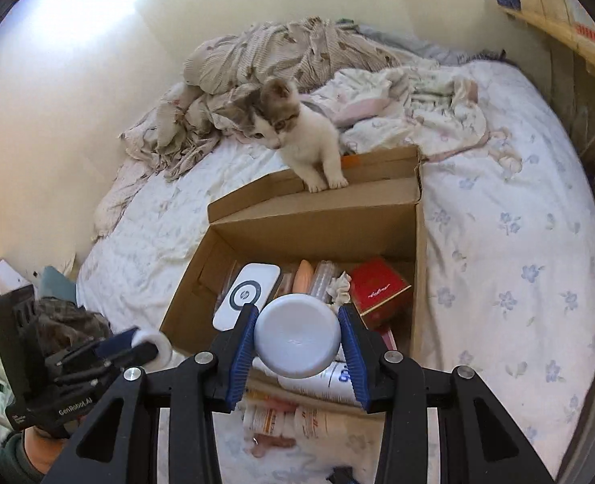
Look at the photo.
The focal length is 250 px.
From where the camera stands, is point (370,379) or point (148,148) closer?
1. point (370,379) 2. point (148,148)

1

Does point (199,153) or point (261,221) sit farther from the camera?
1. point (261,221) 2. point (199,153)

2

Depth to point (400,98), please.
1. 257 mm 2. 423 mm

2

